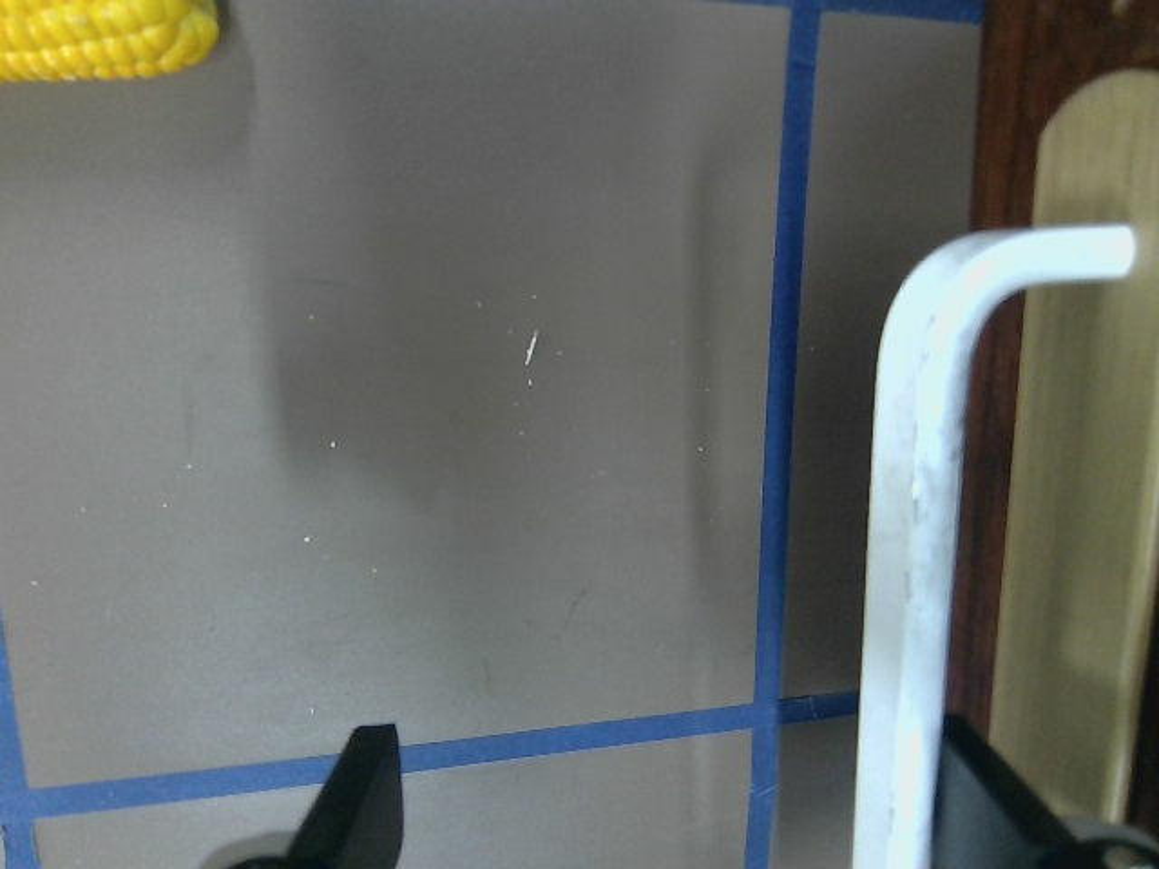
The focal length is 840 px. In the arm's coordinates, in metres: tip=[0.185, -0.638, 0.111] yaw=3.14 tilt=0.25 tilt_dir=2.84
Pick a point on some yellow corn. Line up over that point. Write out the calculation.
Yellow corn: at (100, 37)
Going straight down, the gripper lands at: (538, 551)
Error right in the image ≈ -0.100 m
Error up in the image ≈ 0.142 m
Image right, in the arm's axes = (cos(yaw), sin(yaw)) = (cos(3.14), sin(3.14)) = (-1.000, 0.002)
Image up, in the arm's axes = (-sin(yaw), cos(yaw)) = (-0.002, -1.000)
Move = error right × image right + error up × image up = -0.100 × (-1.000, 0.002) + 0.142 × (-0.002, -1.000) = (0.100, -0.142) m
New position = tip + move = (0.185, -0.638) + (0.100, -0.142) = (0.285, -0.780) m
Length of the move = √(0.100² + (-0.142)²) = 0.174 m
Lined up before the move (within 0.02 m)? 0.174 ≥ 0.02, so no
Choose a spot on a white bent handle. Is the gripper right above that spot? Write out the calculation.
White bent handle: at (906, 545)
Going straight down, the gripper lands at: (538, 551)
Error right in the image ≈ 0.032 m
Error up in the image ≈ 0.045 m
Image right, in the arm's axes = (cos(yaw), sin(yaw)) = (cos(3.14), sin(3.14)) = (-1.000, 0.002)
Image up, in the arm's axes = (-sin(yaw), cos(yaw)) = (-0.002, -1.000)
Move = error right × image right + error up × image up = 0.032 × (-1.000, 0.002) + 0.045 × (-0.002, -1.000) = (-0.032, -0.045) m
New position = tip + move = (0.185, -0.638) + (-0.032, -0.045) = (0.153, -0.683) m
Length of the move = √((-0.032)² + (-0.045)²) = 0.055 m
Lined up (within 0.02 m)? 0.055 ≥ 0.02, so no
